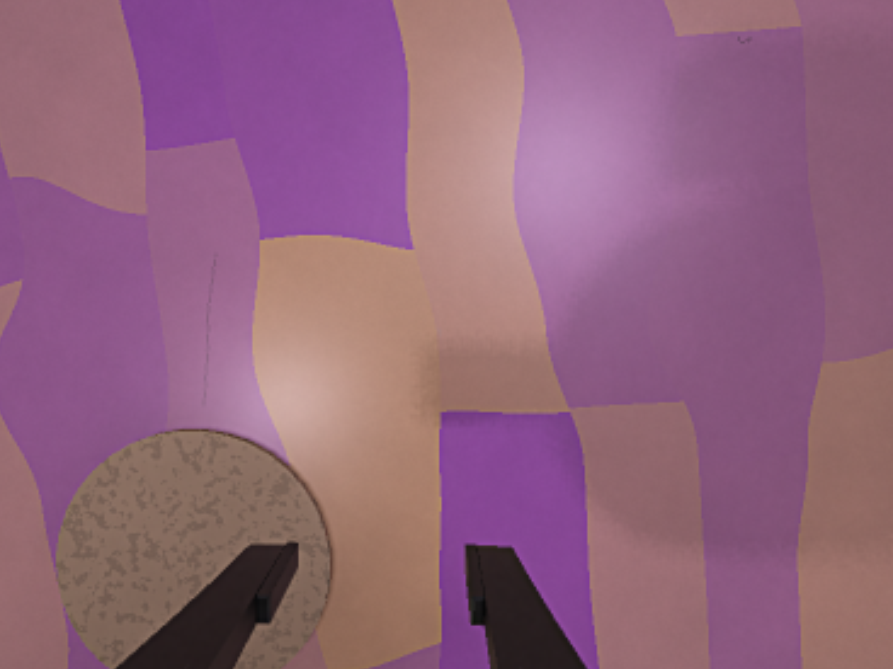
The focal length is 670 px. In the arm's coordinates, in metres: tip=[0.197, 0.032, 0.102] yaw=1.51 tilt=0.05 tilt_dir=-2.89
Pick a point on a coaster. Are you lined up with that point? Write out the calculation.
Coaster: pixel (180, 539)
Where the gripper would land: (410, 451)
Gap right in the picture ≈ -0.081 m
Gap up in the picture ≈ -0.032 m
Picture right, in the arm's axes = (cos(yaw), sin(yaw)) = (cos(1.51), sin(1.51)) = (0.061, 0.998)
Picture up, in the arm's axes = (-sin(yaw), cos(yaw)) = (-0.998, 0.061)
Move = gap right × picture right + gap up × picture up = -0.081 × (0.061, 0.998) + (-0.032) × (-0.998, 0.061) = (0.027, -0.083) m
Goal = tip + move = (0.197, 0.032) + (0.027, -0.083) = (0.224, -0.051) m
Distance to move = √(0.027² + (-0.083)²) = 0.087 m
Lined up (within 0.02 m)? 0.087 ≥ 0.02, so no
